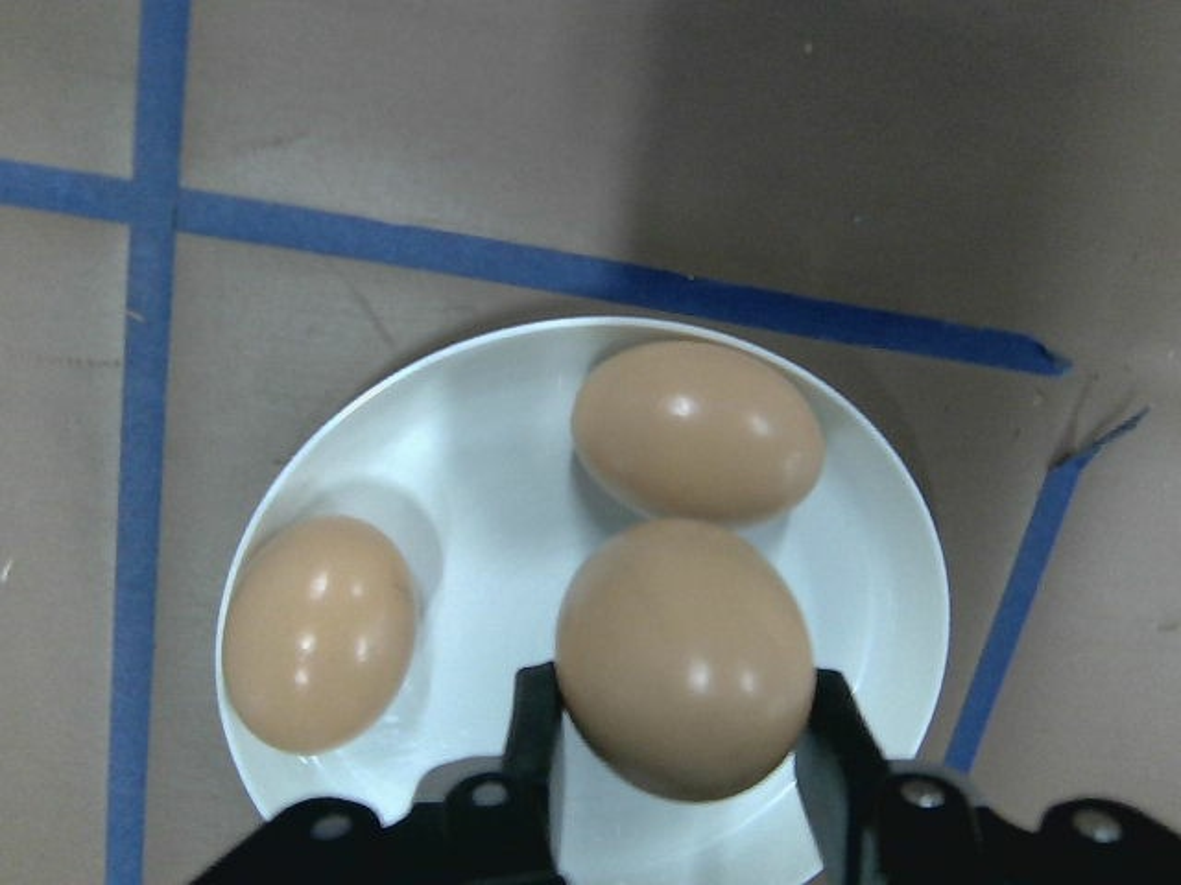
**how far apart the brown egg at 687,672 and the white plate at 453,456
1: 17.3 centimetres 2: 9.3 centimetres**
2

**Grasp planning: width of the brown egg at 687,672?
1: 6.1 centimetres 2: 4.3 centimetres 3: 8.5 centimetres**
2

